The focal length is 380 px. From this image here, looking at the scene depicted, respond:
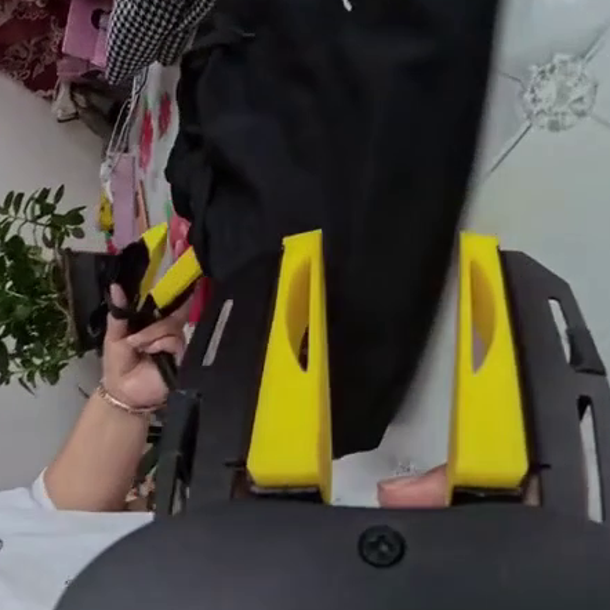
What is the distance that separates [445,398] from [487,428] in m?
0.167

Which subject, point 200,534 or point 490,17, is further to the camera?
point 490,17

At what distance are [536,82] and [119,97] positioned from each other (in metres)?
1.152

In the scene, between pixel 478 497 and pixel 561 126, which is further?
pixel 561 126

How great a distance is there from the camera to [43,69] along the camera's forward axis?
1.005 m

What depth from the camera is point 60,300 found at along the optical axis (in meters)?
0.773

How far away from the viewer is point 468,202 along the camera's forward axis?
7.29 inches

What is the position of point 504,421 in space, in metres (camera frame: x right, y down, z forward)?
(0.037, 0.023, 0.065)

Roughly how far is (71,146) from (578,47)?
1.473 m

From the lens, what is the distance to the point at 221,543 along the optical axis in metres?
0.052

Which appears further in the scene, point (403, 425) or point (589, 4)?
point (403, 425)

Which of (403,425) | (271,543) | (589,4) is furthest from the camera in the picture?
(403,425)

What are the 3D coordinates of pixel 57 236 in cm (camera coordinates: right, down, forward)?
(-55.3, -13.0, 76.3)

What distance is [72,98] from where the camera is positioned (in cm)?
100.2

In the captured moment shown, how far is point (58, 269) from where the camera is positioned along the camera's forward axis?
30.80 inches

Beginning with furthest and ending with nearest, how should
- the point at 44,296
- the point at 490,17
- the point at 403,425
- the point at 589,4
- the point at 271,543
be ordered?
the point at 44,296
the point at 403,425
the point at 490,17
the point at 589,4
the point at 271,543

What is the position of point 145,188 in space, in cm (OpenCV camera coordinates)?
(-35.9, -24.5, 79.8)

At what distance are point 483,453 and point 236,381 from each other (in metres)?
0.050

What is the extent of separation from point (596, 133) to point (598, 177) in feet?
0.065

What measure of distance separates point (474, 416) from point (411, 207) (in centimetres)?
12.7

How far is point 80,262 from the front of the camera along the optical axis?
77.5 centimetres

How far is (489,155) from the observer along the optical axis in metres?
0.169

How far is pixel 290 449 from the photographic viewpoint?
0.069 meters
